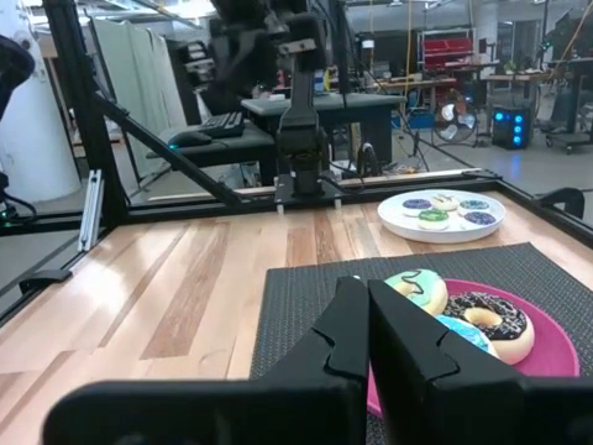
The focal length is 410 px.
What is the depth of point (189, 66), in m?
0.488
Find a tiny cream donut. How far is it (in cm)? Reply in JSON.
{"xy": [434, 218], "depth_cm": 61.1}
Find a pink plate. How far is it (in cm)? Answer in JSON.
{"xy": [552, 359], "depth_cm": 31.3}
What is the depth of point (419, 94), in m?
3.656
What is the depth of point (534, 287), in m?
0.440
